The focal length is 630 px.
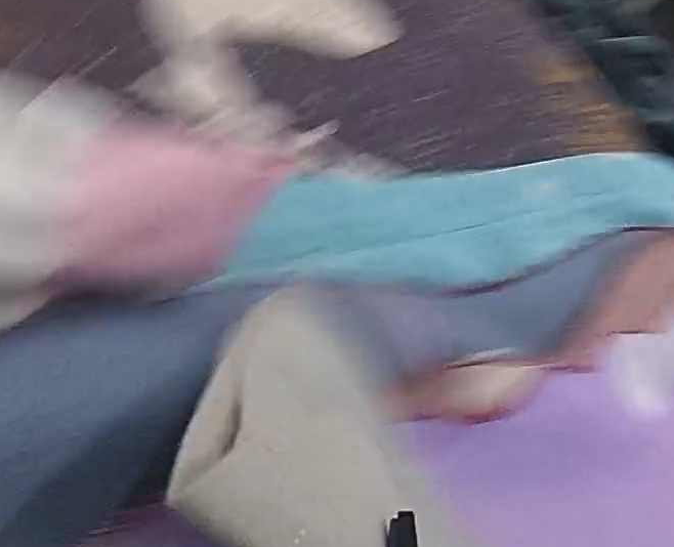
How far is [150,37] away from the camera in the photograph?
275 millimetres

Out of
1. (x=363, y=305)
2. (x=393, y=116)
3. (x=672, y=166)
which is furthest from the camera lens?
(x=672, y=166)

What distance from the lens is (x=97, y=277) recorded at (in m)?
0.149

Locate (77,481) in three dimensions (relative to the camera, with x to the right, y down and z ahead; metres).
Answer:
(-0.058, 0.043, 0.125)

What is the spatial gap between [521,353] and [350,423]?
0.539 ft

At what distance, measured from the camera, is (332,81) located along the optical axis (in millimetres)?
350

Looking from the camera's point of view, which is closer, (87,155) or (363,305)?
(87,155)

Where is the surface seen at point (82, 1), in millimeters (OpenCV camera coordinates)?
(-118, -129, 258)

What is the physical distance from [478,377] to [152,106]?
17.4cm

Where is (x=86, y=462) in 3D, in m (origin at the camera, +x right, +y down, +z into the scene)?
(-0.056, 0.040, 0.128)

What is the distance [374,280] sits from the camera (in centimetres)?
25.8

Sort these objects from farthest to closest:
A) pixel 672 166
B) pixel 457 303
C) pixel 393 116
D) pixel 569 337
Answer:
pixel 672 166 > pixel 393 116 > pixel 569 337 > pixel 457 303

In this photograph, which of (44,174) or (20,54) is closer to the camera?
(44,174)

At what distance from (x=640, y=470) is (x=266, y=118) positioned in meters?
0.249

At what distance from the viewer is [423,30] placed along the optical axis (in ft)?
1.474

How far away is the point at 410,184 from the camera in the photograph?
325mm

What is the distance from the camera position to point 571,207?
1.251 ft

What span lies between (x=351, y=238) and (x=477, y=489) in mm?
115

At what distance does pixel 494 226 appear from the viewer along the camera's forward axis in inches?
13.38

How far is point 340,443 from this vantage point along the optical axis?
5.29 inches

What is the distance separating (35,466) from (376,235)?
18.7 centimetres

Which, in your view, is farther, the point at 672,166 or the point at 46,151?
the point at 672,166

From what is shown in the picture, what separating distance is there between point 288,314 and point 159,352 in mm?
35
